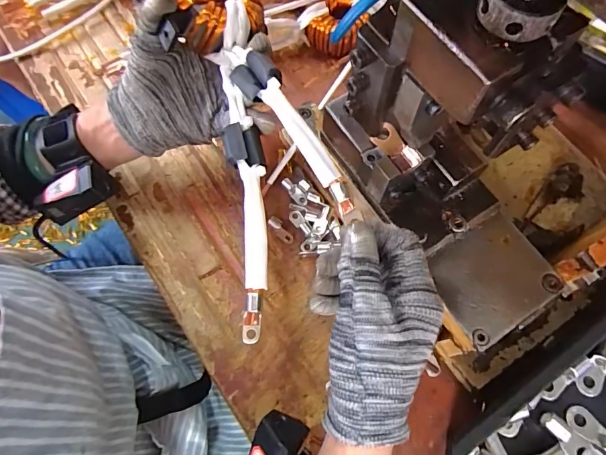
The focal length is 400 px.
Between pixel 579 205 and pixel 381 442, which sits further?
pixel 579 205

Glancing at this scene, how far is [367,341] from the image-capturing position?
0.209m

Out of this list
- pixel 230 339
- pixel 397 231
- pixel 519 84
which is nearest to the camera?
pixel 519 84

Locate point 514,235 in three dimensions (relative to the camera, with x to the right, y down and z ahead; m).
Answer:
(0.162, 0.006, 0.304)

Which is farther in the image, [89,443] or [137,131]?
[137,131]

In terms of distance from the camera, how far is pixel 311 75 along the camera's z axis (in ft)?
1.536

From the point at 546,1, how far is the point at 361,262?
14.0cm

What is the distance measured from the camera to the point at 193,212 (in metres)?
0.406

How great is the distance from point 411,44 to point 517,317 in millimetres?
206

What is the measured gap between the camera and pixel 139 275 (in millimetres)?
501

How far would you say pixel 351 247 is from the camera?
228 millimetres

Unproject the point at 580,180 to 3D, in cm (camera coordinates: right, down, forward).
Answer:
(26.8, -4.5, 38.1)

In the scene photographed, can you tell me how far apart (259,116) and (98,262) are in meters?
0.333

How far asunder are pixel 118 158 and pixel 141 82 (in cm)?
7.8

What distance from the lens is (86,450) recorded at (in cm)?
24.6

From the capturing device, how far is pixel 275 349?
0.356 m

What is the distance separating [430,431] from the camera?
1.097ft

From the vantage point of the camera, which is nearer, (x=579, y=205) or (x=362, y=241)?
(x=362, y=241)

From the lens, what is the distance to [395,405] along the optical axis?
21.0 cm

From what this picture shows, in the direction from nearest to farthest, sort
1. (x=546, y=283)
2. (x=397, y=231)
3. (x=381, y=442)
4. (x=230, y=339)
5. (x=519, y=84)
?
(x=519, y=84)
(x=381, y=442)
(x=397, y=231)
(x=546, y=283)
(x=230, y=339)

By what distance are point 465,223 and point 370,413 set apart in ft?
0.519

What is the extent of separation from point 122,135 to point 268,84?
14.8 cm

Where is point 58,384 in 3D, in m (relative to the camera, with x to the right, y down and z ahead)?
(-0.149, 0.096, 0.241)
